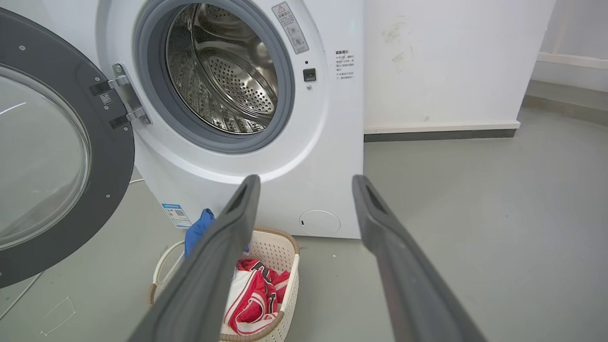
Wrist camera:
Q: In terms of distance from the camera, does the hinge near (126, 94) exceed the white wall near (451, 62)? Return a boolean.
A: False
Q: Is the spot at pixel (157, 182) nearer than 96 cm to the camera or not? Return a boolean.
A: True
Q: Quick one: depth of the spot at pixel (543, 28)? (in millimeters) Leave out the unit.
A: 778
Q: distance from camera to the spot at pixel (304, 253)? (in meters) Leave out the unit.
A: 0.683
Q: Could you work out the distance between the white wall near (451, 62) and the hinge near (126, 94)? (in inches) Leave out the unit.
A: 41.8
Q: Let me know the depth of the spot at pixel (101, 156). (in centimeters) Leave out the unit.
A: 47.8
